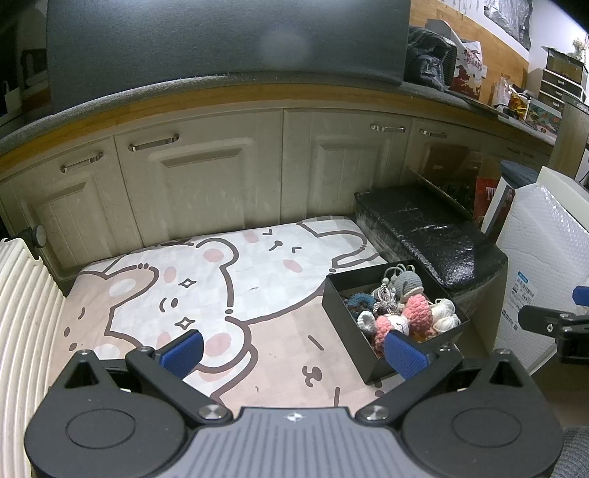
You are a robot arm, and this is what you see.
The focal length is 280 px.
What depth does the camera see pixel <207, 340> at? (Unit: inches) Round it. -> 16
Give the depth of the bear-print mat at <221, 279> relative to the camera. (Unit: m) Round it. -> 0.50
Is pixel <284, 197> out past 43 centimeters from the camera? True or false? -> True.
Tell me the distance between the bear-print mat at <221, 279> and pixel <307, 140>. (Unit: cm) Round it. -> 33
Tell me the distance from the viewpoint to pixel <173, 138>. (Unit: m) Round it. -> 0.43
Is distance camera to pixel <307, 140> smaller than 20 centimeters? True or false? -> False.
